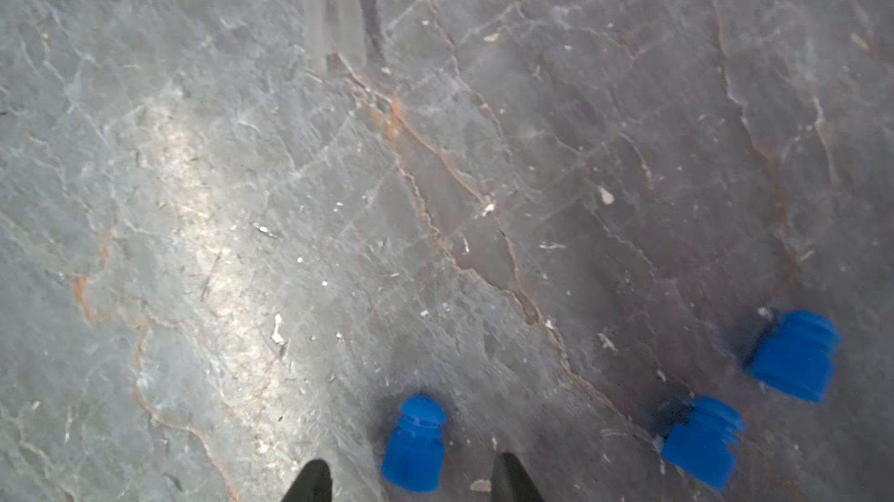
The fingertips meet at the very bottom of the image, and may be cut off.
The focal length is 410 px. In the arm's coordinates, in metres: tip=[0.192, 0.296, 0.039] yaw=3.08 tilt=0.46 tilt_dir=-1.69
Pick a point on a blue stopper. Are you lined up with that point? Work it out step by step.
Blue stopper: pixel (412, 460)
Where the gripper would land: (406, 449)
Offset right in the image: about 0.001 m
Offset up in the image: about -0.003 m
Image right, in the arm's axes = (cos(yaw), sin(yaw)) = (cos(3.08), sin(3.08)) = (-0.998, 0.062)
Image up, in the arm's axes = (-sin(yaw), cos(yaw)) = (-0.062, -0.998)
Move = offset right * image right + offset up * image up = 0.001 * (-0.998, 0.062) + (-0.003) * (-0.062, -0.998) = (-0.001, 0.003) m
New position = tip + move = (0.192, 0.296) + (-0.001, 0.003) = (0.191, 0.299) m
Length of the move = sqrt((-0.001)^2 + 0.003^2) = 0.003 m
Lined up (within 0.02 m)? 0.003 < 0.02, so yes
